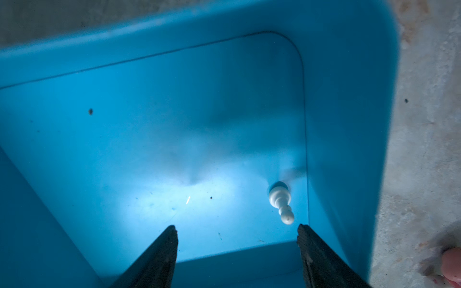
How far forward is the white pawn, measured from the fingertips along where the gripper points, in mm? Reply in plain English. It's 24 mm.
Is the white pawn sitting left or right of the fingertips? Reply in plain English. Going by the photo, right.
